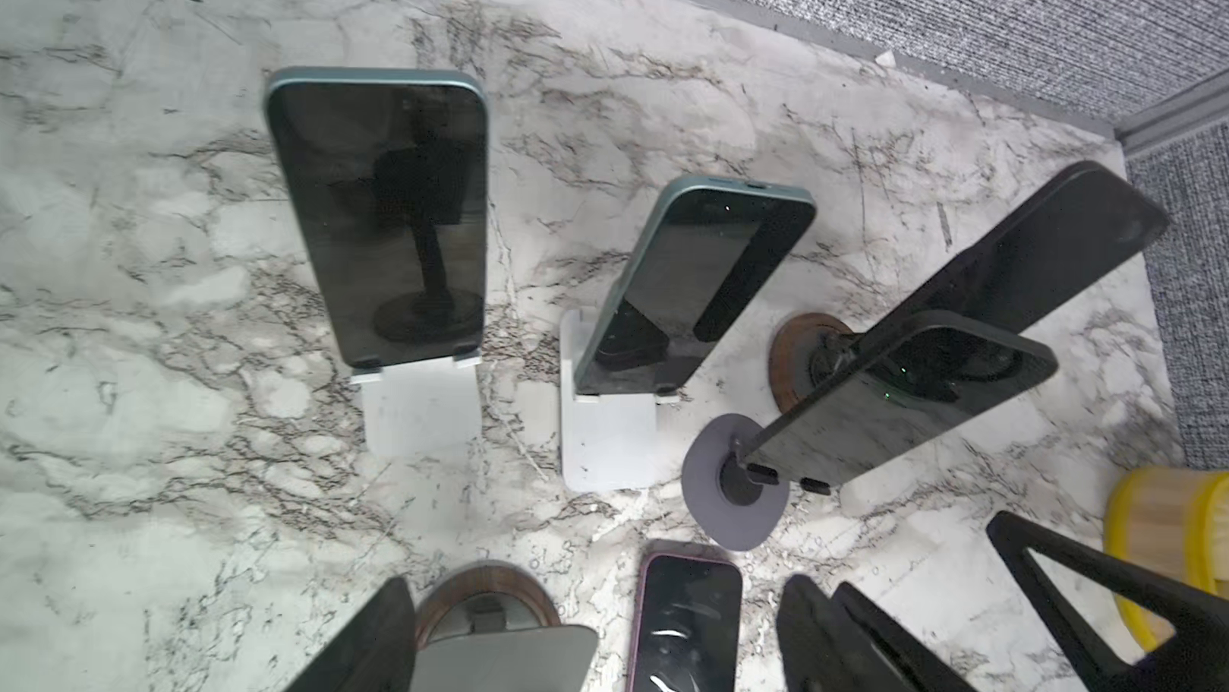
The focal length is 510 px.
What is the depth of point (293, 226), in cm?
30.8
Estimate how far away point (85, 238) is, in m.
0.276
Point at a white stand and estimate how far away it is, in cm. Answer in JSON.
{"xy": [418, 400], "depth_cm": 30.0}
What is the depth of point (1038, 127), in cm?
53.6
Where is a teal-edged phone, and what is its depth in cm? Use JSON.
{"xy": [378, 134], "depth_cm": 17.2}
